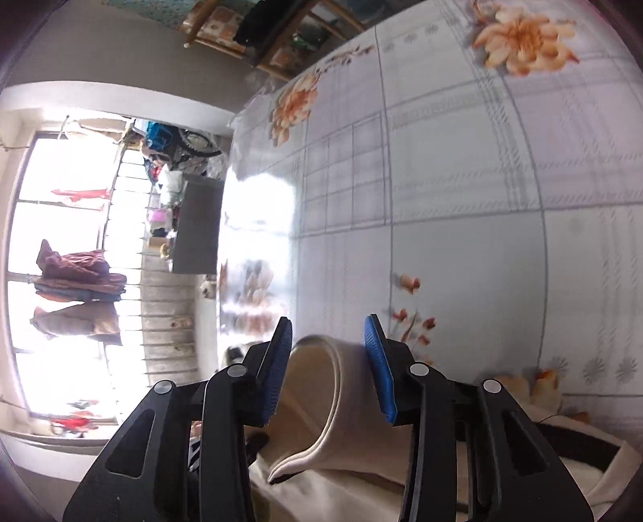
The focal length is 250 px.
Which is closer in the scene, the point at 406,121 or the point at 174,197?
the point at 406,121

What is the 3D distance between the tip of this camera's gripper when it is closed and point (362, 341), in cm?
3.0

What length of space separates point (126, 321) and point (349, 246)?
103.03 inches

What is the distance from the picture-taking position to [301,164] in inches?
7.99

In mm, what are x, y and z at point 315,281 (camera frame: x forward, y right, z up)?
(179, -9, -13)

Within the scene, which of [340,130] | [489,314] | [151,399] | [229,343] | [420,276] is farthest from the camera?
[229,343]

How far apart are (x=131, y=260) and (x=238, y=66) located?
1952mm

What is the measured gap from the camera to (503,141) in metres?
0.088

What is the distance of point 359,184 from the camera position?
0.155 metres

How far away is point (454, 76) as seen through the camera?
4.08 inches

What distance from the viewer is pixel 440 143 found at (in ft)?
0.375

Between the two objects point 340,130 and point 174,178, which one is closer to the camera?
point 340,130

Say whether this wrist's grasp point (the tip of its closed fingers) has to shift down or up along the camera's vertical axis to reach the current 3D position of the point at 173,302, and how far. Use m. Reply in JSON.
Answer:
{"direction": "down", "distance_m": 0.356}

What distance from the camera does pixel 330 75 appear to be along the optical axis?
185 millimetres

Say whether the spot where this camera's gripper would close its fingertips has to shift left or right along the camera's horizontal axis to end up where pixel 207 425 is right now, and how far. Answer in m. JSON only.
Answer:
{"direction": "left", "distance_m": 0.033}

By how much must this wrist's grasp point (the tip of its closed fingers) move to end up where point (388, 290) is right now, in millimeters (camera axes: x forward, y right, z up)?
(6, 33, 21)

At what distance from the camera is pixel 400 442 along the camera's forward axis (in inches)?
3.76

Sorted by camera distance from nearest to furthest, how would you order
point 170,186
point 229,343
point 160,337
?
point 229,343, point 170,186, point 160,337

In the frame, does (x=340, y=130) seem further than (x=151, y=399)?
Yes

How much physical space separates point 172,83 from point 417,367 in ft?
4.823

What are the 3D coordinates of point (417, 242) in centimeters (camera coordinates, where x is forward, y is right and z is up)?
(12.4, 4.8, 1.1)

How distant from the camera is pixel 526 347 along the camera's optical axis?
0.254 ft

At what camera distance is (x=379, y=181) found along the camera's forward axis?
0.473ft

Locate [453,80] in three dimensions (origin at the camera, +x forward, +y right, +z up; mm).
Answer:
(104, 77, 112)

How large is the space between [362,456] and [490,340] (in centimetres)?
8.5

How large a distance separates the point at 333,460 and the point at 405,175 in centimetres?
15.9

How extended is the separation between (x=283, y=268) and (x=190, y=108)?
4.665 ft
